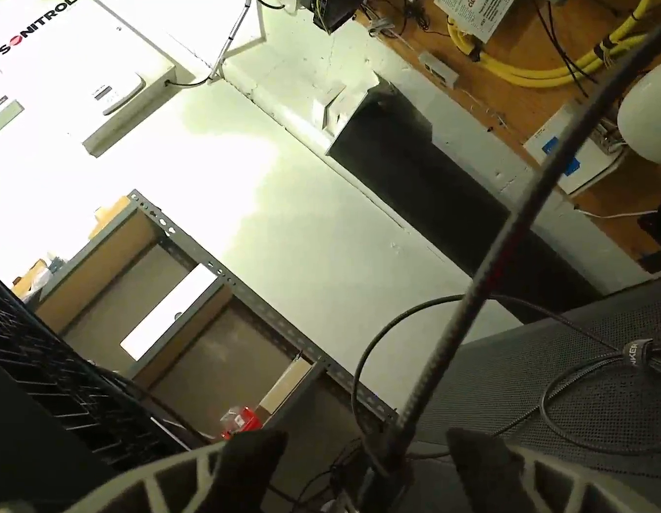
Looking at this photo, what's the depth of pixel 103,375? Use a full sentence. Judging by eye, pixel 103,375 is 61 centimetres from the camera.
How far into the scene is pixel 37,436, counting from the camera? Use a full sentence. Judging by eye, pixel 37,436 is 35 centimetres from the camera.
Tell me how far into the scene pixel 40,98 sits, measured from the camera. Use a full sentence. From the lens, pixel 40,98 is about 177 centimetres away.
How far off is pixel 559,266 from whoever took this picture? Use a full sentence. Seen from the camera, pixel 559,266 lies at a depth of 164 centimetres.
